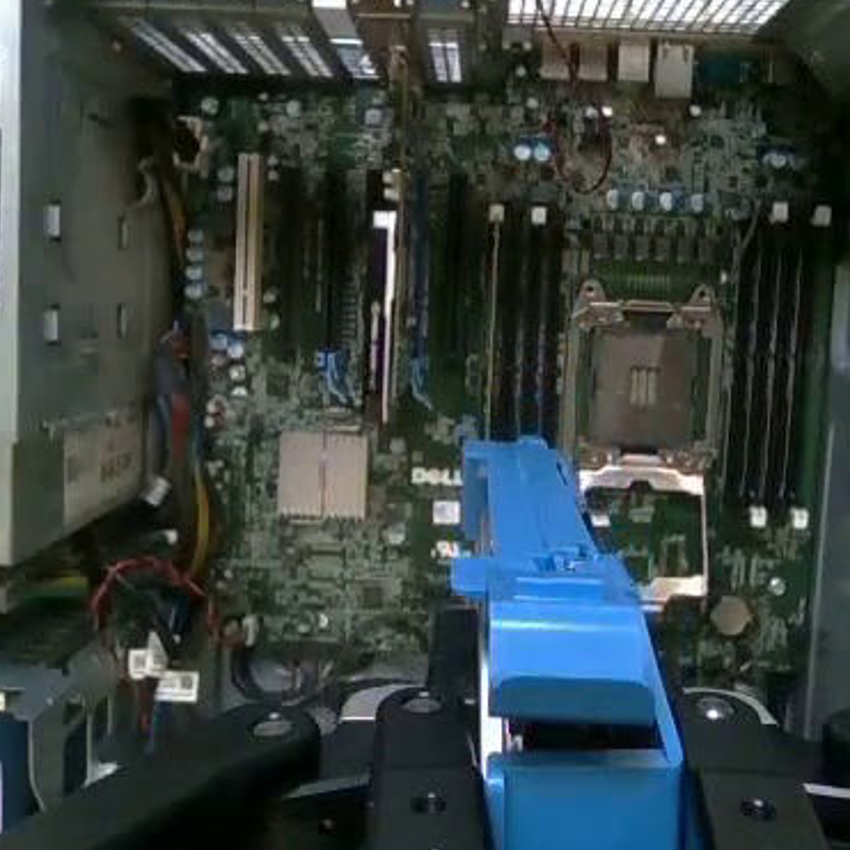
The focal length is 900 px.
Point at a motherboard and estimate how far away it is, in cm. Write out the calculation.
Position in the image: (573, 264)
Endpoints: (204, 381), (823, 366)
Size in pixels = sqrt((823 - 204)**2 + (381 - 366)**2) = 619 px
Actual size ~ 31.0 cm
Depth = focal length * actual size / size in pixels = 900 * 31.0 / 619 = 45.1 cm
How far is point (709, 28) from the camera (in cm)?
39.3
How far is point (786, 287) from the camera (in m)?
0.444
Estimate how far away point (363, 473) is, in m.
0.448
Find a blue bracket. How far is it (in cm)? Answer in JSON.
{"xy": [594, 816], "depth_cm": 9.3}
